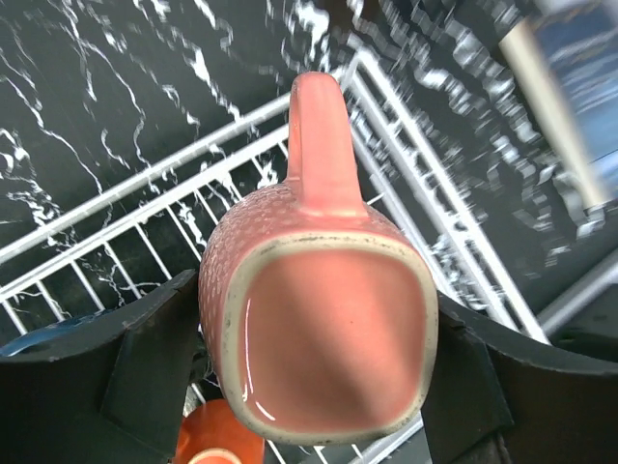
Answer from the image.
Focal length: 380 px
Prompt: Give the depth of the surface at [451, 81] relative to the camera. Spell it out.
Response: forty centimetres

Prompt: Give the depth of the surface at [456, 217] relative to the camera. Spell it out.
Response: thirty-eight centimetres

Prompt: Give the depth of the surface at [536, 404] relative to the camera. Spell it out.
Response: seven centimetres

Prompt: Give the depth of the surface at [464, 275] relative to the camera. Spell it out.
Response: thirty-eight centimetres

Prompt: Give the depth of the surface at [525, 216] relative to the camera. Spell it out.
Response: forty centimetres

Prompt: Give the depth of the surface at [169, 65] relative to the camera. Spell it out.
Response: thirty-five centimetres

Prompt: What's the distance from my viewpoint to the surface at [89, 53]? Spell it out.
Response: thirty-four centimetres

